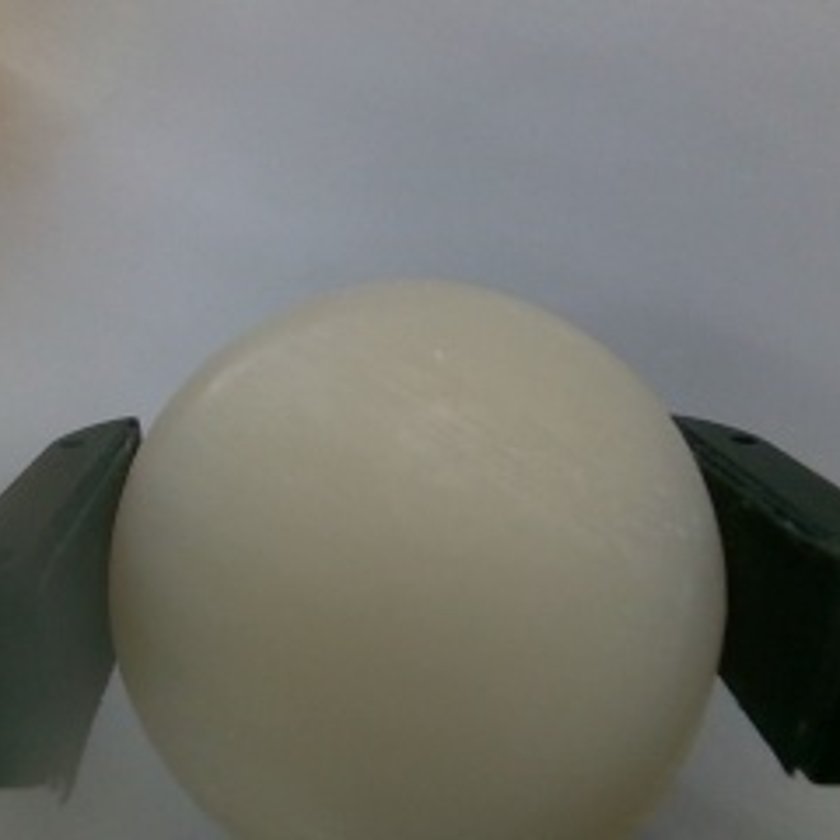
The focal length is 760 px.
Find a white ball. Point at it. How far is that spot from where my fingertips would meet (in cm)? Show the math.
Where the fingertips would meet: pixel (391, 463), depth: about 11.2 cm
White ball: pixel (418, 565), depth: about 7.3 cm
Forward = object depth - fingertip depth = 7.3 - 11.2 = -3.9 cm
Right of the fingertips: about -0.1 cm
Down from the fingertips: about 0.7 cm
Straight-line distance = sqrt(forward^2 + right^2 + down^2) = sqrt((-3.9)^2 + (-0.1)^2 + 0.7^2) = 4.0 cm
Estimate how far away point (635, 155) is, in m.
0.158
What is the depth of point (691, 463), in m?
0.083
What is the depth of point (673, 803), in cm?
12.6
